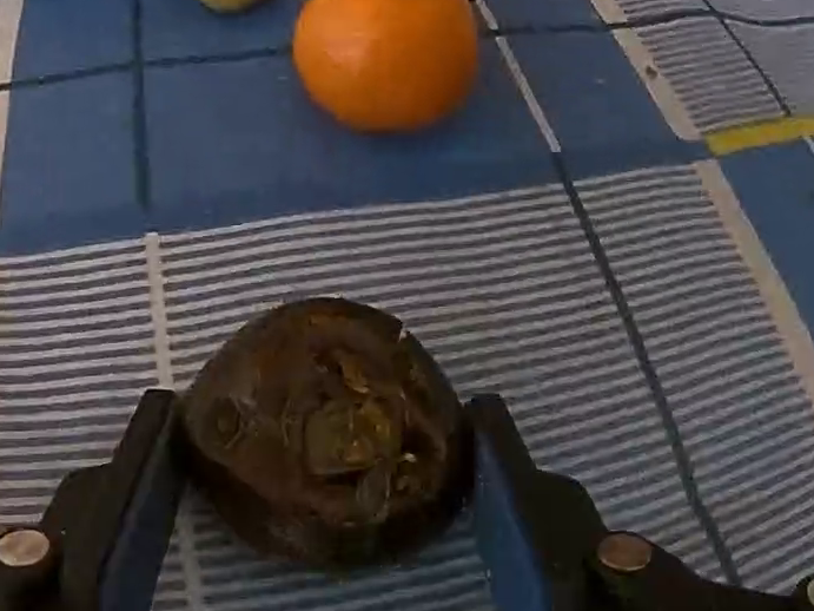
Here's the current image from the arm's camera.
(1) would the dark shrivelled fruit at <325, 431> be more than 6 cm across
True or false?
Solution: False.
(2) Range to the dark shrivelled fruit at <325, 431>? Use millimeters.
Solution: 100 mm.
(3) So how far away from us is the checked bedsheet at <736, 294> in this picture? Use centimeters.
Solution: 14.4 cm.
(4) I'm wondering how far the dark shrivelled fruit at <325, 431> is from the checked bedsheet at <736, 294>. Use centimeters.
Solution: 10.4 cm.
